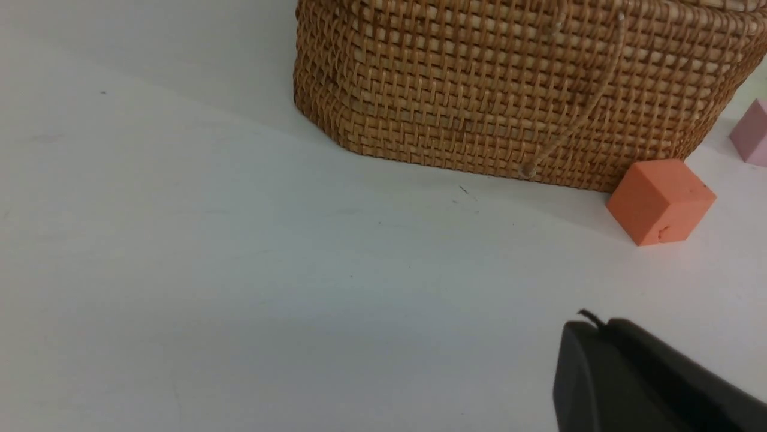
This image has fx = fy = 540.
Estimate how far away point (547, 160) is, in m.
0.30
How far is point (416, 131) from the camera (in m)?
0.29
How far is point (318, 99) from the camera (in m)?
0.31
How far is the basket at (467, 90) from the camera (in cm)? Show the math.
True size: about 24.0 cm
Edges: (293, 96), (733, 96)
Size in the image = 733 - 293 = 440 px
Distance = focal length * true size / size in the image = 540 * 24.0 / 440 = 29.5 cm
